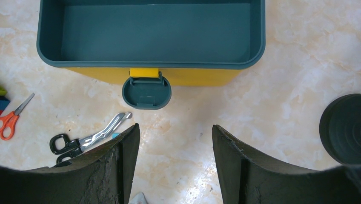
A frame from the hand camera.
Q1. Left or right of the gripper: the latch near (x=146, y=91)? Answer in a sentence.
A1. From the hand's current position, the latch near (x=146, y=91) is to the left.

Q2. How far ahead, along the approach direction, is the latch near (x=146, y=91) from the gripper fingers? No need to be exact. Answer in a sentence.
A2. The forward offset of the latch near (x=146, y=91) from the gripper's fingertips along the tool axis is 5 centimetres.

